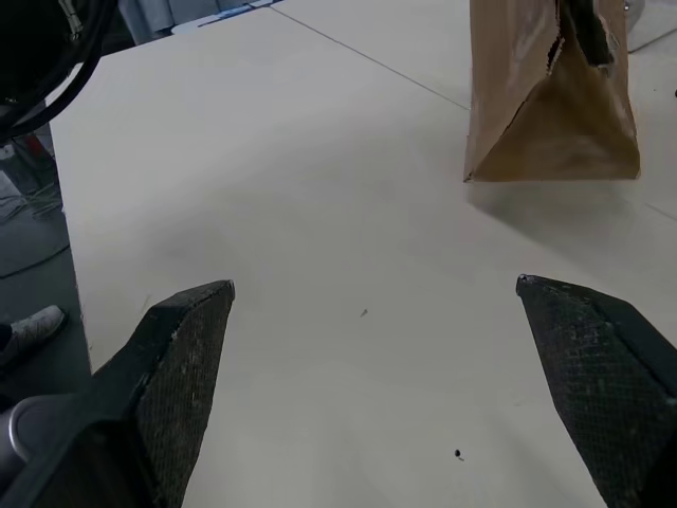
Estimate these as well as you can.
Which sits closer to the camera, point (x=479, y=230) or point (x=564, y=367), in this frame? Going with point (x=564, y=367).
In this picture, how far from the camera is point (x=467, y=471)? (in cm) The camera is 16.9 centimeters from point (x=467, y=471).
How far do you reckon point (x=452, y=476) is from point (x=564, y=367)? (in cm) It comes to 11.2 centimeters.
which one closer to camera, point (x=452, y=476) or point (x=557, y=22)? Looks like point (x=452, y=476).
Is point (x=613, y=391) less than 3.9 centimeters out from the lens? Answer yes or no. no
